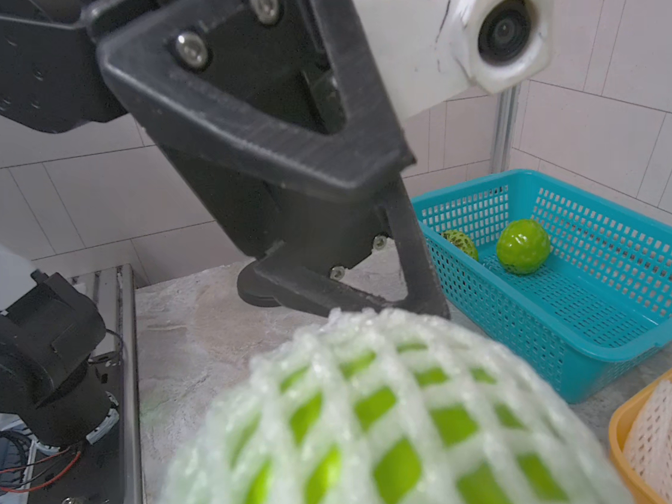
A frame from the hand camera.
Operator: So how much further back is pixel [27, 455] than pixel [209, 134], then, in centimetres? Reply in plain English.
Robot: I'd say 32.1 cm.
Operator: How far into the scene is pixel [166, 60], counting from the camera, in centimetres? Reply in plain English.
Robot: Looks like 9.8 cm.
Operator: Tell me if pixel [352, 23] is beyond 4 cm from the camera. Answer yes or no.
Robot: yes
